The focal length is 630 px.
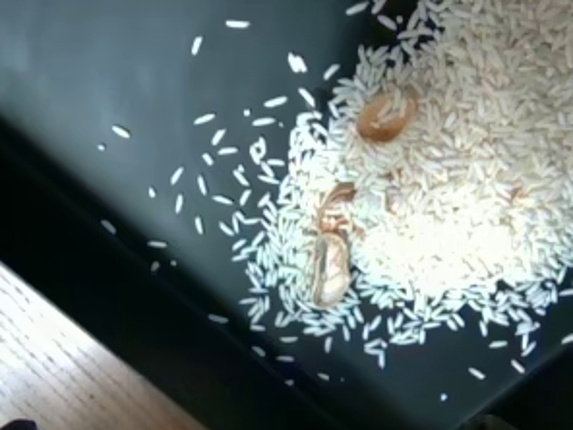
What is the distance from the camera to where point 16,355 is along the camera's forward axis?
23.7cm

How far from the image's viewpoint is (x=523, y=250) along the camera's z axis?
0.21m

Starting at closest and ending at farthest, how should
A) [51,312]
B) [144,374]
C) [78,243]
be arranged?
[144,374] → [78,243] → [51,312]

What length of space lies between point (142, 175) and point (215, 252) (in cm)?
3.7

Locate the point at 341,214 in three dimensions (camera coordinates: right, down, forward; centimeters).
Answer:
(1.8, 0.0, 20.9)

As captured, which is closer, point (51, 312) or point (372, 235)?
point (372, 235)

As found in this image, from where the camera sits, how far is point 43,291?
17.9 cm

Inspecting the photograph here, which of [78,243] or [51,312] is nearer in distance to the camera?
[78,243]

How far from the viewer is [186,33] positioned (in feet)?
0.64

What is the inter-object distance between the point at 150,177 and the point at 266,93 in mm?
48

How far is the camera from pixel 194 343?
0.22 meters

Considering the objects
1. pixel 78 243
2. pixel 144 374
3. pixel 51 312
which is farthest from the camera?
pixel 51 312

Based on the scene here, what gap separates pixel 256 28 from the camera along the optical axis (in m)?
0.19

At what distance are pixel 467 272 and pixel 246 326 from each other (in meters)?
0.08

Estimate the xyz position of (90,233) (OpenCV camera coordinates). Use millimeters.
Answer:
(-68, 6, 215)

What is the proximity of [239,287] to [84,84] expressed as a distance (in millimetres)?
86

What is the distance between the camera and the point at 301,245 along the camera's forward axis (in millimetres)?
214

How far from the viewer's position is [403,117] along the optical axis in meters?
0.20

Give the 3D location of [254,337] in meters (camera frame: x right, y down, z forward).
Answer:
(-0.012, 0.045, 0.228)

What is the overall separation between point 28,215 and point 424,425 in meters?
0.16

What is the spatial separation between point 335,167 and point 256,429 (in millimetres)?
91

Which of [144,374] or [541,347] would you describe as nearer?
[144,374]

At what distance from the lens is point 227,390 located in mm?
212
